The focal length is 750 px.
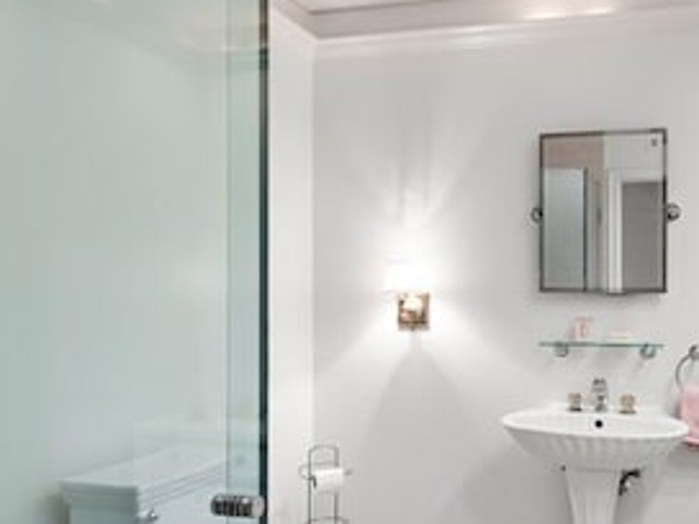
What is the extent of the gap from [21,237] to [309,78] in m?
1.63

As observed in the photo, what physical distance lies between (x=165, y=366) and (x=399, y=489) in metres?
1.57

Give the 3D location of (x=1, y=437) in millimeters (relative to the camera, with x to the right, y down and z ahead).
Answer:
(-791, 422, 2013)

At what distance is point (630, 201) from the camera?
8.91 feet

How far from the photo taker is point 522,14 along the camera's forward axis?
2963 millimetres

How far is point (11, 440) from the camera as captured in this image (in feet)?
6.60

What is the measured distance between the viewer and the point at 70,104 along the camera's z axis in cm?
201

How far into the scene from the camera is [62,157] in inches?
79.1

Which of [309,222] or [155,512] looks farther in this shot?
[309,222]

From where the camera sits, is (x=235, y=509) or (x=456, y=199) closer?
(x=235, y=509)

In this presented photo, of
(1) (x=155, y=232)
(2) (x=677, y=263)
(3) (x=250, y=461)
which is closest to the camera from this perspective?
(3) (x=250, y=461)

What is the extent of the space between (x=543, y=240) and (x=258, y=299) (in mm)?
1657

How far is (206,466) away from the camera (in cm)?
176

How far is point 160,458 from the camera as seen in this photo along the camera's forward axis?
1.88 m

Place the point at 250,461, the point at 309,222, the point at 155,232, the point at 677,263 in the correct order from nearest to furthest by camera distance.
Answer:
the point at 250,461 → the point at 155,232 → the point at 677,263 → the point at 309,222

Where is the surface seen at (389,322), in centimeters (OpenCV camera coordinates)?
(19, 25, 319)

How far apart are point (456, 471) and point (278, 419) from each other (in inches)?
28.8

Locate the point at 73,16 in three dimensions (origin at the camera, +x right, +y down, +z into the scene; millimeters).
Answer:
(-623, -581, 2009)

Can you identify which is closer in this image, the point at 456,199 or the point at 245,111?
the point at 245,111

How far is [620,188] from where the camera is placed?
2736 millimetres

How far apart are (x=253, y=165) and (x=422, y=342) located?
1.74 meters

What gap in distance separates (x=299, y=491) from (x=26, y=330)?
4.93 ft

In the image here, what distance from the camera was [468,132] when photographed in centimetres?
304
